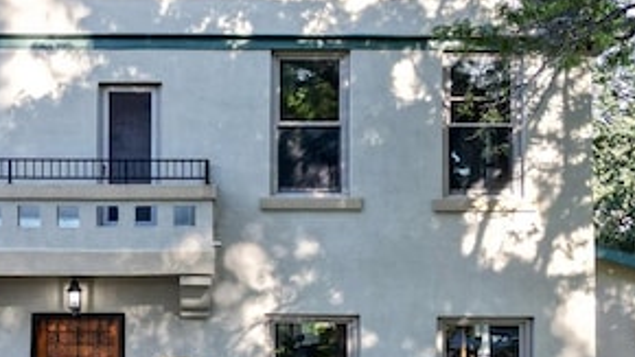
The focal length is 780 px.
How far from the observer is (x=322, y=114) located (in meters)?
10.5

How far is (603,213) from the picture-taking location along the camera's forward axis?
2079 cm

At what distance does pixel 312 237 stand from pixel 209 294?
4.95 ft

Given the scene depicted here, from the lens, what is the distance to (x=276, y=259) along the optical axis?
999cm

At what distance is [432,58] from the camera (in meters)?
10.6

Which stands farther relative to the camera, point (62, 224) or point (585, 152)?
point (585, 152)

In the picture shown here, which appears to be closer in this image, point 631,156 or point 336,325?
point 336,325

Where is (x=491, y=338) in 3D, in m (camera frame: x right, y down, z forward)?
(2.20, 2.08, 10.56)

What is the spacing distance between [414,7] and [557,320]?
14.4 feet

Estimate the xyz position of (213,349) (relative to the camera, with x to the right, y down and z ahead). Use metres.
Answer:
(-1.32, 2.16, 9.78)

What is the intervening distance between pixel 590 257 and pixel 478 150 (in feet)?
6.27

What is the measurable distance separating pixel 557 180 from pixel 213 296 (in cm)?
462

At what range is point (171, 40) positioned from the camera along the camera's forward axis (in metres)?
10.0

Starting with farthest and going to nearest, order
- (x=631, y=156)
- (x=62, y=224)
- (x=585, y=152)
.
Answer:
1. (x=631, y=156)
2. (x=585, y=152)
3. (x=62, y=224)

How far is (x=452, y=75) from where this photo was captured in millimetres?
10781

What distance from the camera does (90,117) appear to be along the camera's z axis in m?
9.78

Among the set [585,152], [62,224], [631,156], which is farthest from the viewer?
[631,156]

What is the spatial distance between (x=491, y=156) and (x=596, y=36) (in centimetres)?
208

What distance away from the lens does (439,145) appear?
34.3 ft

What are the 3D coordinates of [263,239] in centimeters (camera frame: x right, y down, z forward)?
(-70, 78, 998)

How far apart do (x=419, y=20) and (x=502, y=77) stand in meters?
1.29

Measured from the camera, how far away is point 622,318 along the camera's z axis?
12.9m
